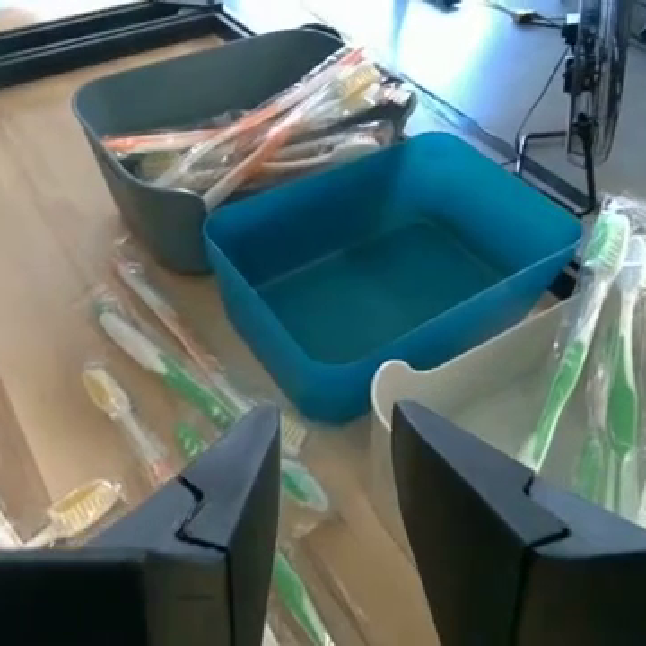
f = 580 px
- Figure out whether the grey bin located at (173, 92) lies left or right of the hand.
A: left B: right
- A: left
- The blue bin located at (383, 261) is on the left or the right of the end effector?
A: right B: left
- A: right
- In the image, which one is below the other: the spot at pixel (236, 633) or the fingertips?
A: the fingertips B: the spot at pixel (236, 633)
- B: the spot at pixel (236, 633)
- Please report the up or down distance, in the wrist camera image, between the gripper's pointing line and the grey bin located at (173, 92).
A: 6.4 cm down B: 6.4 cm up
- B: 6.4 cm up
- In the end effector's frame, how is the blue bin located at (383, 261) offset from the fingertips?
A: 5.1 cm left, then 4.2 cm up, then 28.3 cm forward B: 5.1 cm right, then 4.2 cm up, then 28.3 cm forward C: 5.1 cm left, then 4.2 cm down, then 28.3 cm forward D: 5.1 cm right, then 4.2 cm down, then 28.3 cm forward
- D: 5.1 cm right, then 4.2 cm down, then 28.3 cm forward
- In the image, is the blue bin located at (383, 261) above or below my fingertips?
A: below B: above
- B: above
